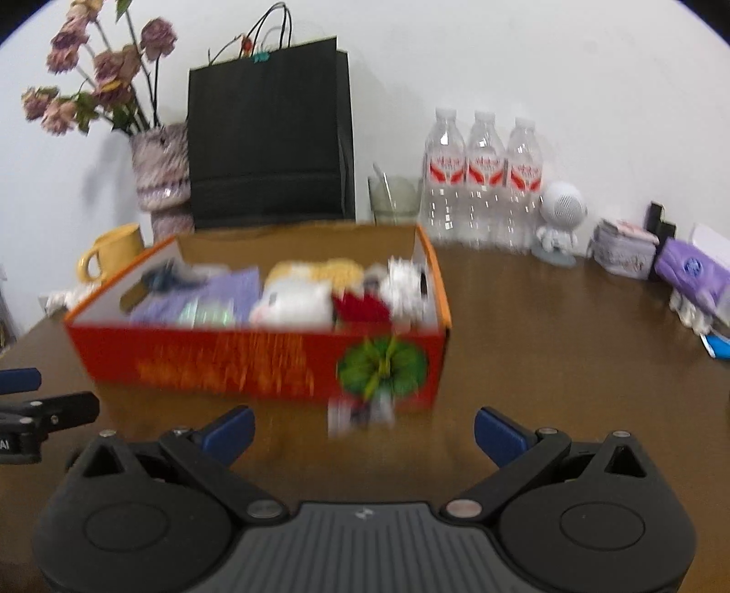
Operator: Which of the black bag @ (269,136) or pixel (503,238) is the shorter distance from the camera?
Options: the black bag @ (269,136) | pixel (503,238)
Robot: the black bag @ (269,136)
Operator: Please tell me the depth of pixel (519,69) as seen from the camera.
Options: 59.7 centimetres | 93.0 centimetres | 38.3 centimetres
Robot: 38.3 centimetres
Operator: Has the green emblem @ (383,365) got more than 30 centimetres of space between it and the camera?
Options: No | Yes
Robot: No
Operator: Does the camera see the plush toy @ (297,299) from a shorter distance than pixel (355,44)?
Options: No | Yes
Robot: Yes
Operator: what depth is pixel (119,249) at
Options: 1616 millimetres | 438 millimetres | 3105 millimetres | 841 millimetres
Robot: 438 millimetres
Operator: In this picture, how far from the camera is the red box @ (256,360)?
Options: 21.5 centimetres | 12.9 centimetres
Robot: 21.5 centimetres
